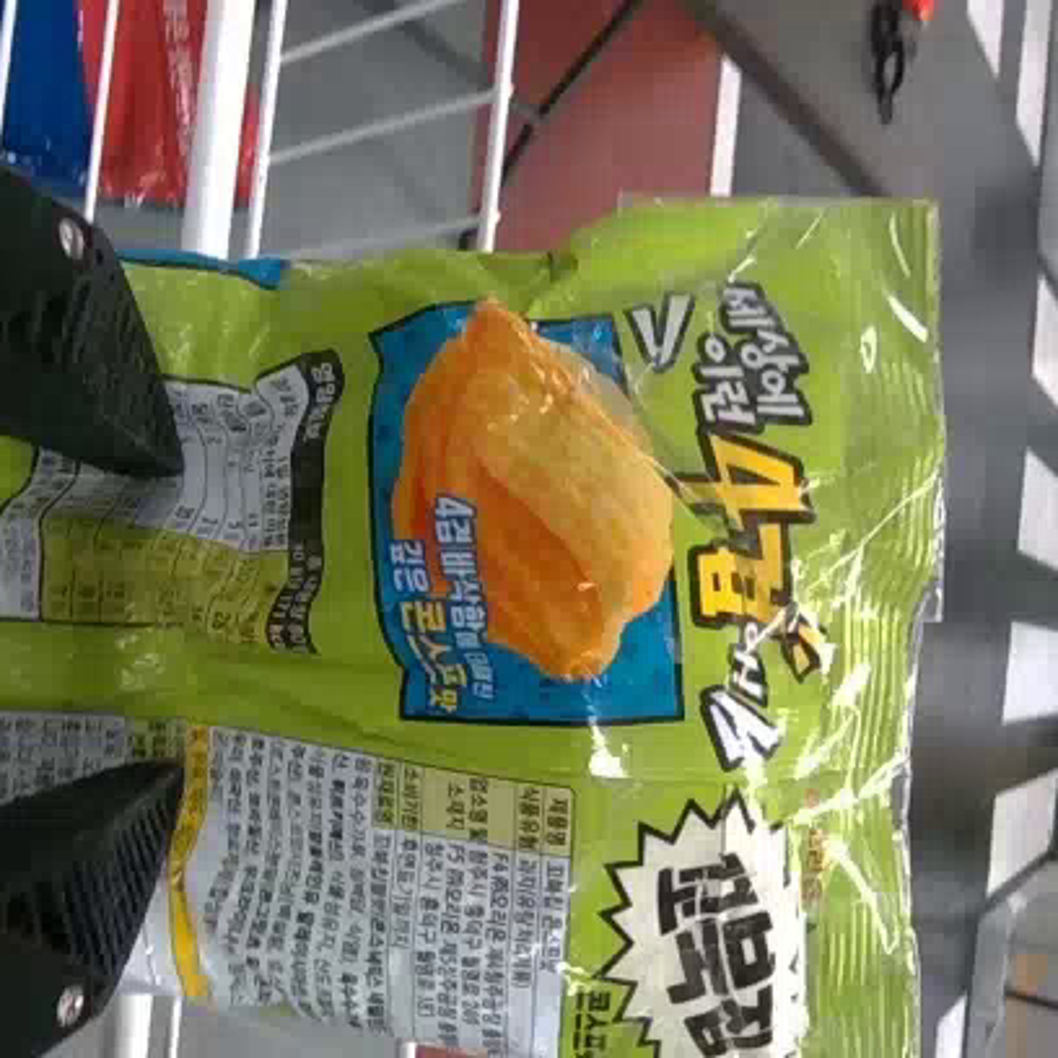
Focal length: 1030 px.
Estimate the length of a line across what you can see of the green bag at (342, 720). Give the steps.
Real span ≈ 13.2 cm
Edge pixels: (334, 1019), (356, 263)
Span in pixels = √((356 - 334)² + (1019 - 263)²) = 756 px
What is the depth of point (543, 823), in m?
0.167
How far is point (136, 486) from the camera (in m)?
0.181
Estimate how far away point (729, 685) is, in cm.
17.1
